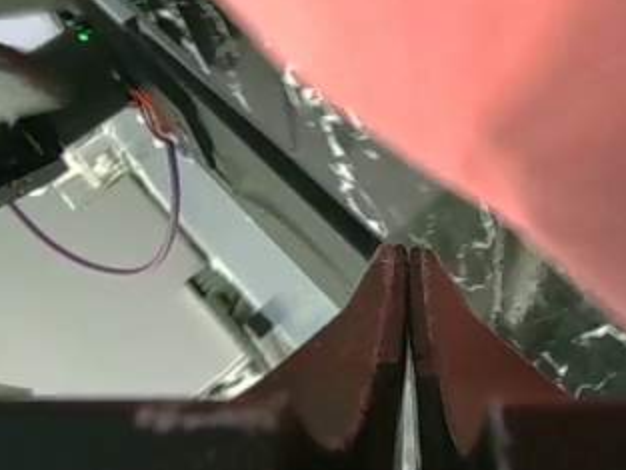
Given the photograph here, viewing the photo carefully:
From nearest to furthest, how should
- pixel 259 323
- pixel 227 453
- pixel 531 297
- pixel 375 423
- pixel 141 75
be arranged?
pixel 227 453 < pixel 375 423 < pixel 531 297 < pixel 141 75 < pixel 259 323

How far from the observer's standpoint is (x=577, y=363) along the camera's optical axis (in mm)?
245

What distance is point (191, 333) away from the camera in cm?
247.3

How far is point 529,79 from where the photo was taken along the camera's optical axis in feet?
0.374

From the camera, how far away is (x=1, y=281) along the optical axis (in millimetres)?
2321

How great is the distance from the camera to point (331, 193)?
351 millimetres

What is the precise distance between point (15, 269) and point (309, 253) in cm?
203.8

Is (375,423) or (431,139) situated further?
(431,139)

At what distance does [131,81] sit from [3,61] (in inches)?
14.39

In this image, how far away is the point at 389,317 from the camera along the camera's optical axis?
0.347ft

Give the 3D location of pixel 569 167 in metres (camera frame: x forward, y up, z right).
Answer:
(0.122, 0.011, 0.041)

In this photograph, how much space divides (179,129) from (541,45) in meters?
0.421

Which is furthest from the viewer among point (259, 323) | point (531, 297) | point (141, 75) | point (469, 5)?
point (259, 323)

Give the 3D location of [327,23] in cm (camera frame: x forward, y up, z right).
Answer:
(15.6, 4.3, 0.3)

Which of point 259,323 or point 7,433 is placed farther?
point 259,323

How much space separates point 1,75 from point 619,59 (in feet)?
0.390

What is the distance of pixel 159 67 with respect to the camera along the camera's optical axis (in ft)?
1.532

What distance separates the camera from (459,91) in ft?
0.433

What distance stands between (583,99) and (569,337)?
0.467 ft

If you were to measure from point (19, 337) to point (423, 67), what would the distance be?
237.7 cm

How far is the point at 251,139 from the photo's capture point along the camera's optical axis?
440 mm

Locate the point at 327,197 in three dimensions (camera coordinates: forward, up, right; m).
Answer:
(0.368, 0.018, 0.007)

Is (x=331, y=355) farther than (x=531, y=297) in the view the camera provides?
No
